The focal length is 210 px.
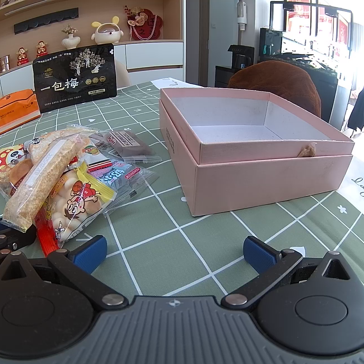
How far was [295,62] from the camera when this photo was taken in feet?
5.13

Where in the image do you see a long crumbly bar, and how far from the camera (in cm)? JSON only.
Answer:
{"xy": [39, 173], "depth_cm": 15.0}

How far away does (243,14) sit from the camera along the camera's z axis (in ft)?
5.86

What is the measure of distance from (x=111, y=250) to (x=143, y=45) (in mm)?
1412

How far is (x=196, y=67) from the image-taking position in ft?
9.63

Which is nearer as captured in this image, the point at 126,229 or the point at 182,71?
the point at 126,229

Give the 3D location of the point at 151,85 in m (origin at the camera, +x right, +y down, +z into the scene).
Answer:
(-0.094, -0.307, 0.609)

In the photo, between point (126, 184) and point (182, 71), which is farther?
point (182, 71)

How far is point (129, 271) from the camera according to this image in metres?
0.13

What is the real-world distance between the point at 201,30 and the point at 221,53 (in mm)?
481

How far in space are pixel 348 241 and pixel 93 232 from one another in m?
0.24

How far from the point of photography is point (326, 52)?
67.92 inches

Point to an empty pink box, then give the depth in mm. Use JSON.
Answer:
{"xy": [270, 182], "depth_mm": 176}

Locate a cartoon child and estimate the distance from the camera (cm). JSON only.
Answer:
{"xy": [76, 201], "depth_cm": 15.7}

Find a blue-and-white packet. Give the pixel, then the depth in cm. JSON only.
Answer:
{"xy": [118, 176], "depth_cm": 19.8}

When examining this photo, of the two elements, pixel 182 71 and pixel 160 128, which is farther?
pixel 182 71

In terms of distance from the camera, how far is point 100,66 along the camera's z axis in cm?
48.4

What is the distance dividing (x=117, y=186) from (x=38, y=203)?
0.08 meters

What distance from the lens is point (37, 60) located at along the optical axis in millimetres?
392

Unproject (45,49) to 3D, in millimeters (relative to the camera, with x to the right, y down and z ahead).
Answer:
(-932, -935, 996)

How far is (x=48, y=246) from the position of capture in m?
0.14
